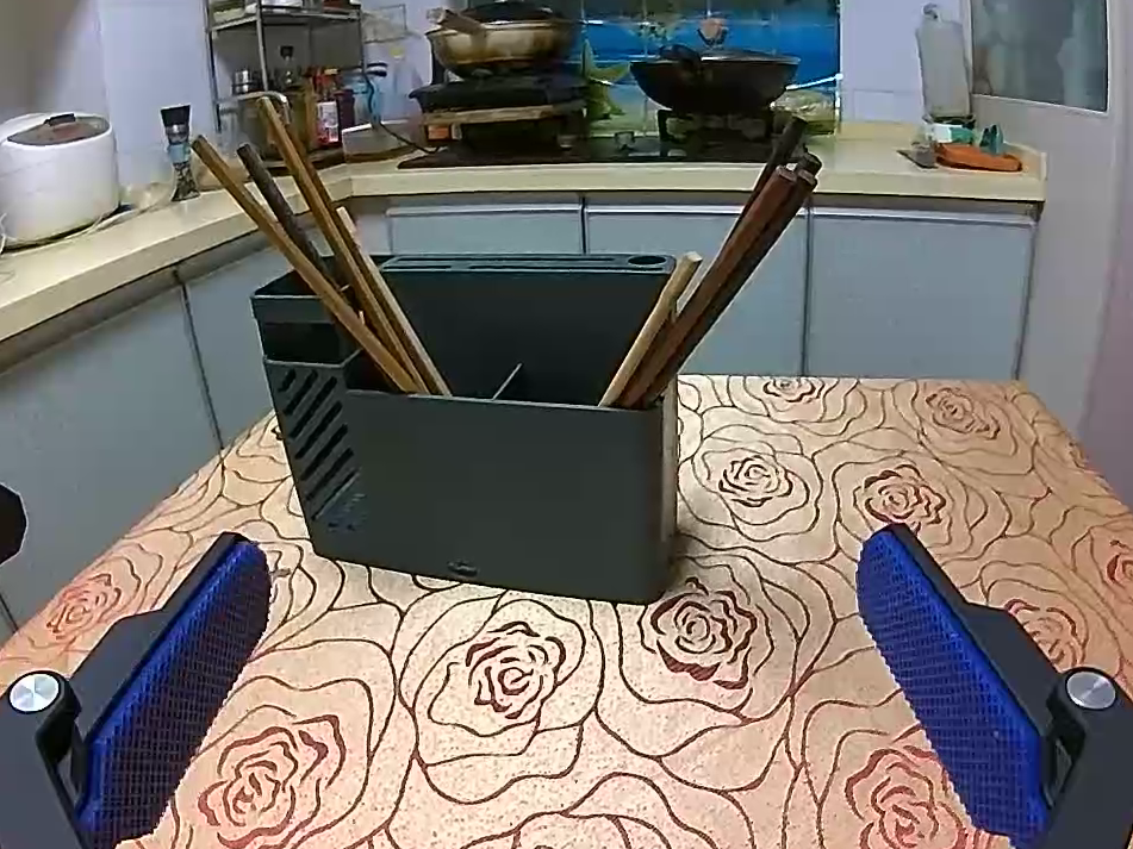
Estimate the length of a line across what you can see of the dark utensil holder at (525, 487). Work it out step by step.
Real size ≈ 17.1 cm
Edge pixels: (464, 257), (464, 579)
Apparent size = 579 - 257 = 322 px
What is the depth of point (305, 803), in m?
0.242
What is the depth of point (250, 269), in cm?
106.0
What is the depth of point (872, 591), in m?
0.100
